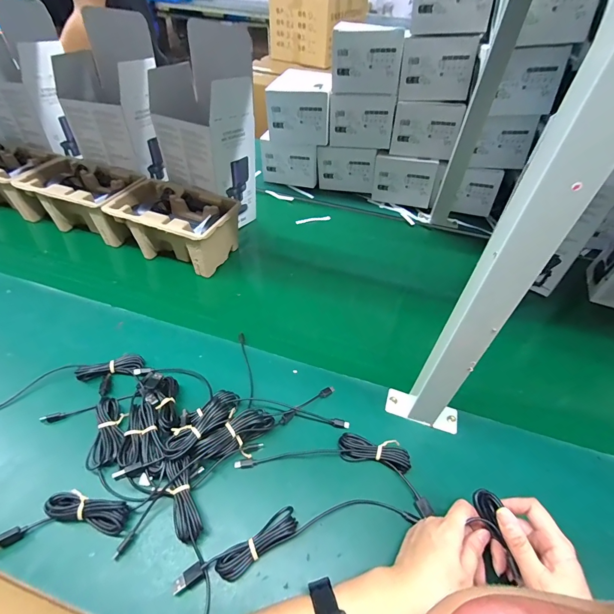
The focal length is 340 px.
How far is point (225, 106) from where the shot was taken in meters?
0.620

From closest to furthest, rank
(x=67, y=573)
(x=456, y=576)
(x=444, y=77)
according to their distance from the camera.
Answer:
(x=456, y=576) → (x=67, y=573) → (x=444, y=77)

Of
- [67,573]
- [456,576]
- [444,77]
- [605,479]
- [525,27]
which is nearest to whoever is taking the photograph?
[456,576]

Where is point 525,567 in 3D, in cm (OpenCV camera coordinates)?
(20.0, 24.0, 31.3)

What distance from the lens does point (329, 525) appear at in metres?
0.394

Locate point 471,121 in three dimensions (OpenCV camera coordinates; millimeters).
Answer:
(341, -385, 710)

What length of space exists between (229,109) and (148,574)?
0.699 m

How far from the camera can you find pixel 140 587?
34.5 centimetres

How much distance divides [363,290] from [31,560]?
0.627 meters

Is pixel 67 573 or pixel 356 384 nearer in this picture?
pixel 67 573

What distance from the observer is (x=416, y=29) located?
0.722 metres

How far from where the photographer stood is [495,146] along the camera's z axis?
0.775m

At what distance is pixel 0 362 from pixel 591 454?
2.812 ft

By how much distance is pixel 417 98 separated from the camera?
77.3 cm

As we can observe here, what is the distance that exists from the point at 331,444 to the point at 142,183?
640 mm

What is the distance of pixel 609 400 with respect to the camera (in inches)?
44.02

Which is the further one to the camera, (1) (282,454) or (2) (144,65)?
(2) (144,65)

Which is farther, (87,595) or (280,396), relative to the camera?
(280,396)

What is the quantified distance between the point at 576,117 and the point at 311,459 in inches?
16.70

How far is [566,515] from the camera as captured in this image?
421 mm

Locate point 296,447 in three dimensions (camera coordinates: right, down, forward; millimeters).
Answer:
(-14, 186, 453)

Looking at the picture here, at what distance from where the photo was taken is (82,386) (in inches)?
19.39

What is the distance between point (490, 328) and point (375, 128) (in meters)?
0.658
